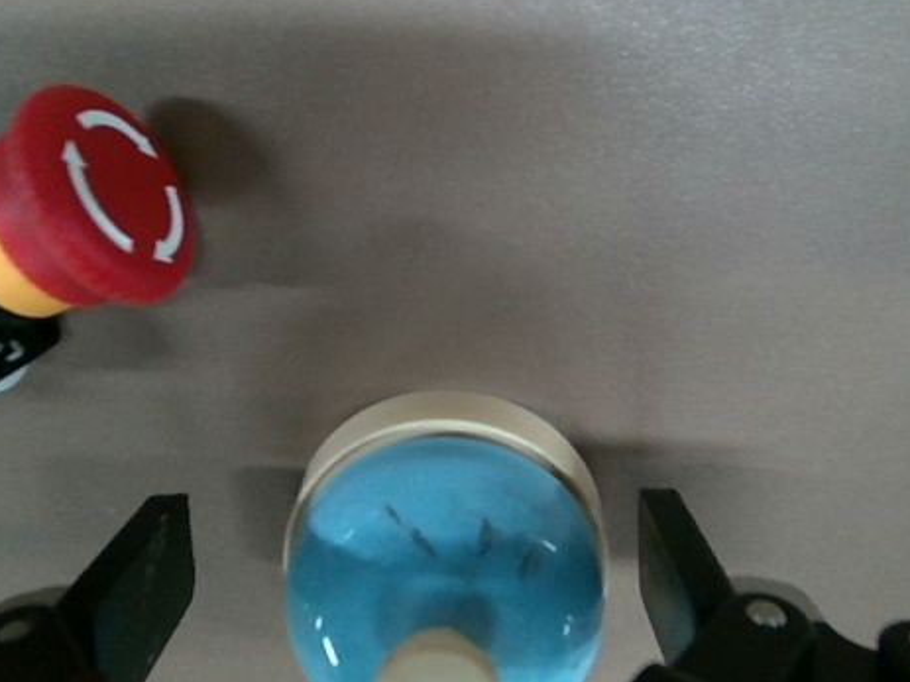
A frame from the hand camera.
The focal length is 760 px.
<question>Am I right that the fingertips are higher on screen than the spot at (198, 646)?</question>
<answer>yes</answer>
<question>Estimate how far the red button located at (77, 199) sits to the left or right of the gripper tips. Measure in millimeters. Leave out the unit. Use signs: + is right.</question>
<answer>-49</answer>
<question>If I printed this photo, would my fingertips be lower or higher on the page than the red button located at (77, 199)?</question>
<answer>lower</answer>
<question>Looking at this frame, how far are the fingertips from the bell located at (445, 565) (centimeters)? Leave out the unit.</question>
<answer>4.1</answer>
